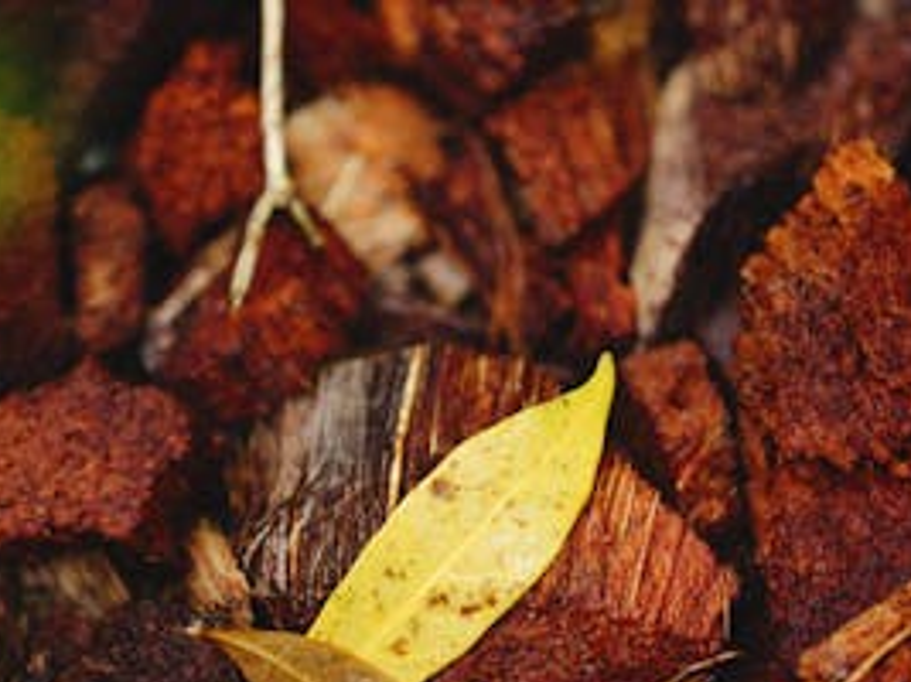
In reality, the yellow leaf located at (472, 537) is 0.9 inches wide.
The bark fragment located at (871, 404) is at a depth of 16.8 inches.
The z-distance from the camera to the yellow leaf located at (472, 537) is 16.6 inches.
